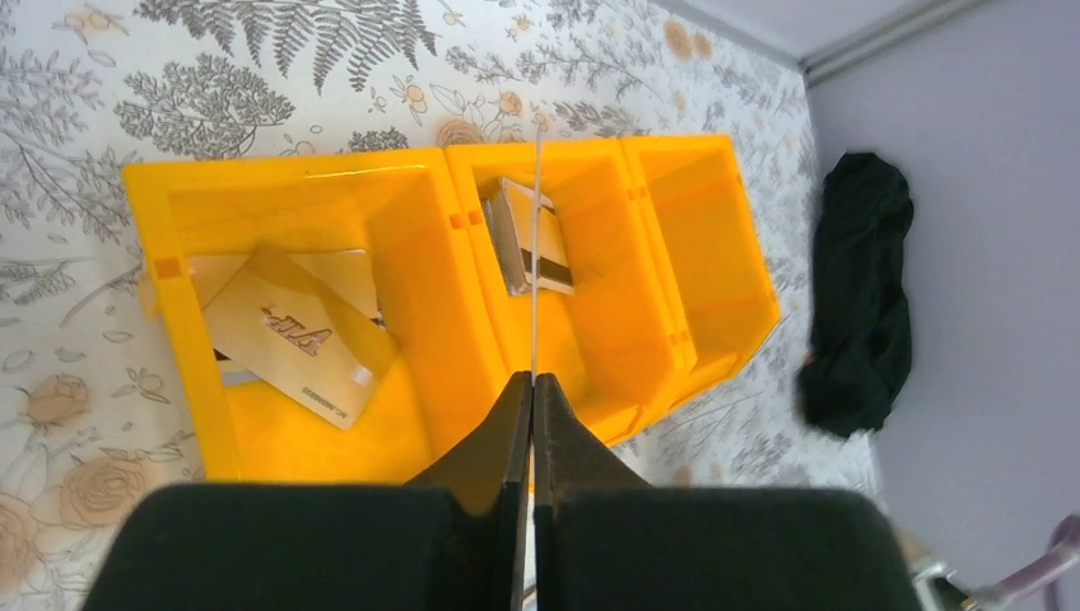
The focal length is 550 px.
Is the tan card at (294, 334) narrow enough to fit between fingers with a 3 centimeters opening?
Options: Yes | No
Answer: No
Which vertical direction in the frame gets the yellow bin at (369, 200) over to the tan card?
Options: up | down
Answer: down
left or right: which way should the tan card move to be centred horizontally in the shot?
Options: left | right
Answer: right
